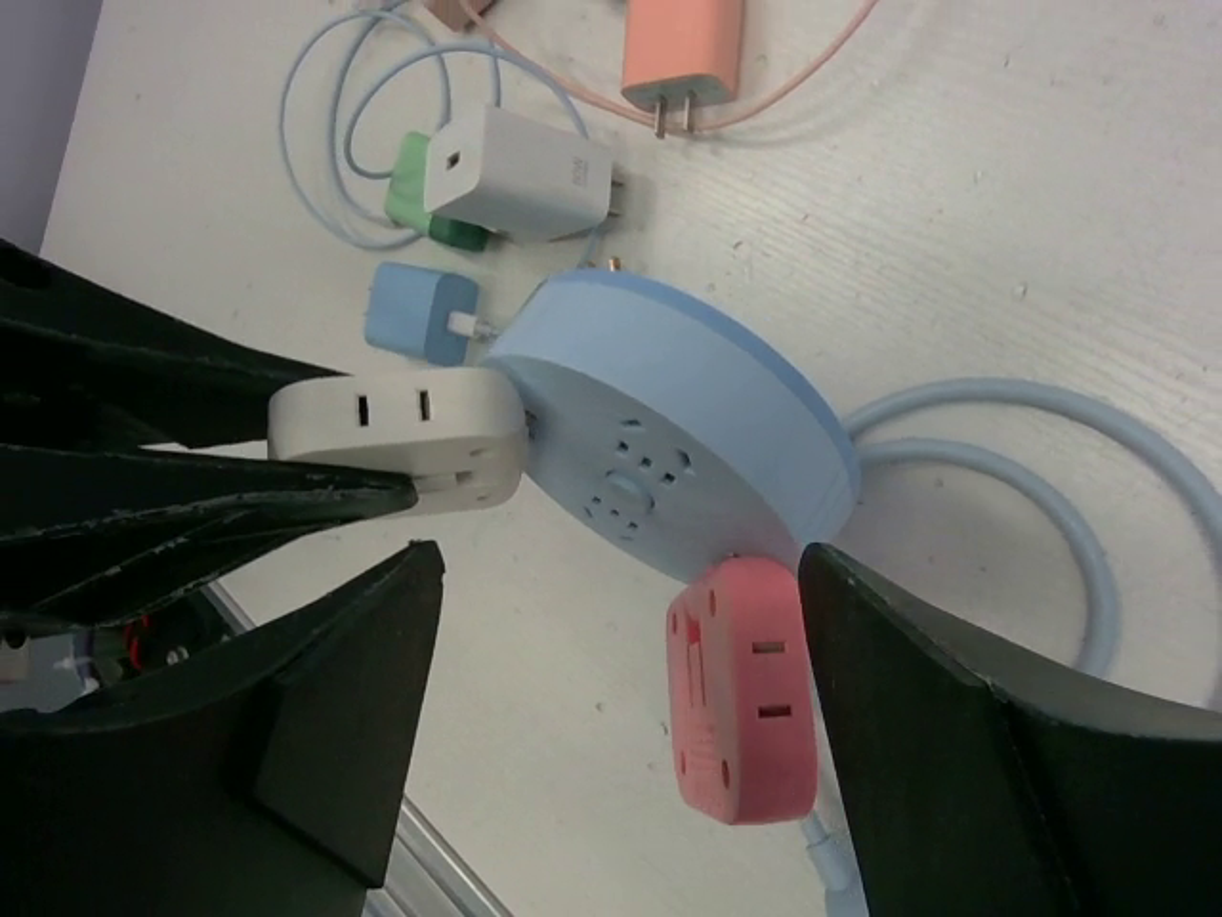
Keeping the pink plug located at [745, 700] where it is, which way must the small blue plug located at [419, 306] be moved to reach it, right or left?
right

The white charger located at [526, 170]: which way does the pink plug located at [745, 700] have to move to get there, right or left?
left

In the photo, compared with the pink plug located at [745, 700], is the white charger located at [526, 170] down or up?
up

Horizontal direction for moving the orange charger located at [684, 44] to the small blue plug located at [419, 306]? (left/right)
left

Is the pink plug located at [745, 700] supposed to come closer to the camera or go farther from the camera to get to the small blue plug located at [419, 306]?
farther

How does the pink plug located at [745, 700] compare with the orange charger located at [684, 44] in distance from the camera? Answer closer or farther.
closer

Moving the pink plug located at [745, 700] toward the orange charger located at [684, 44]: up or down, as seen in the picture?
up

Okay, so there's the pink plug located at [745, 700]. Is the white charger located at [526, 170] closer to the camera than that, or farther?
farther

